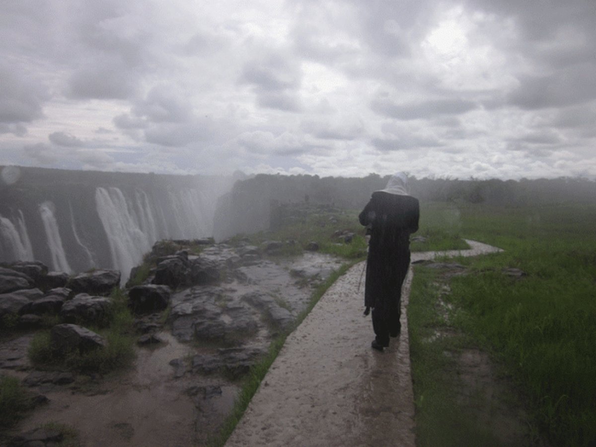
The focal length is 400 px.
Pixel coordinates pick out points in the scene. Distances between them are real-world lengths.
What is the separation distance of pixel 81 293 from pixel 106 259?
3520 centimetres

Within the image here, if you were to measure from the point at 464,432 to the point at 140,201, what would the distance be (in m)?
53.3

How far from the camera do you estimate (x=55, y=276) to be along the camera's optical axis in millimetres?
10617

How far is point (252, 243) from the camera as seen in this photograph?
1806 centimetres

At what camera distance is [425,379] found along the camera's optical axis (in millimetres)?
3955

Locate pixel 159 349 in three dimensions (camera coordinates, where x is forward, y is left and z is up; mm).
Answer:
(6914, 2418, -2201)

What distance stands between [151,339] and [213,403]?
254cm

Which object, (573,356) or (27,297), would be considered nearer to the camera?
(573,356)

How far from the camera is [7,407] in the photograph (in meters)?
4.80

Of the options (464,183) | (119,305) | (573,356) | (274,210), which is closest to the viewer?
(573,356)

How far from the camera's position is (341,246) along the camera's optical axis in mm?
14641

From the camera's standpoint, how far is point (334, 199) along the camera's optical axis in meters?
47.4

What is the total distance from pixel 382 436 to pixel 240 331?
4566 mm

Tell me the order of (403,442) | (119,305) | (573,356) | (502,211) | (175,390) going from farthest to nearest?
(502,211) > (119,305) > (175,390) > (573,356) > (403,442)

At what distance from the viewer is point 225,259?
1398cm

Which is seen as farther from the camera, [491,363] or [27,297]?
[27,297]

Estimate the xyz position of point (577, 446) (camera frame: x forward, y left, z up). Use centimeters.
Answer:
(291, -206, -164)

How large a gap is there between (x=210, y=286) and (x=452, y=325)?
676 centimetres

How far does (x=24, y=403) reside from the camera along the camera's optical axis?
16.5 ft

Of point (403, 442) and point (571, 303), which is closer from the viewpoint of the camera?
point (403, 442)

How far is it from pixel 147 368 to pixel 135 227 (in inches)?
1765

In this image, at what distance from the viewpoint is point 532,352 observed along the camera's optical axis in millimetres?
4262

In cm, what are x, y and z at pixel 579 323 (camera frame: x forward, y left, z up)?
(511, -364, -129)
